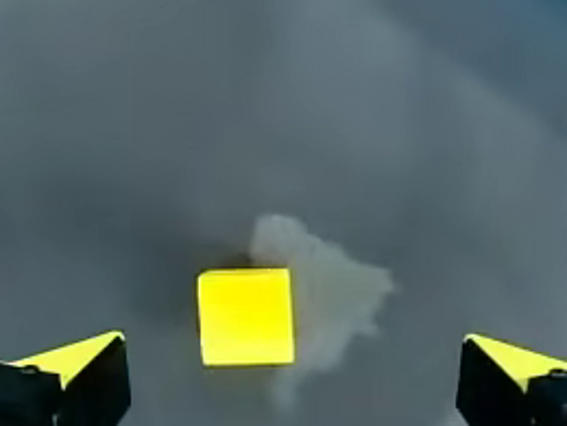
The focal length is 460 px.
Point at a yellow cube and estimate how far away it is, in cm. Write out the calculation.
Pixel: (243, 304)
Opposite edges: (199, 317), (291, 317)
Apparent size = 291 - 199 = 92 px
Real size ≈ 3.0 cm
Depth = focal length · real size / apparent size = 460 · 3.0 / 92 = 15.0 cm
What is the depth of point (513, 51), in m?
0.19
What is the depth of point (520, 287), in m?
0.17
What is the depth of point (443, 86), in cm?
18.8
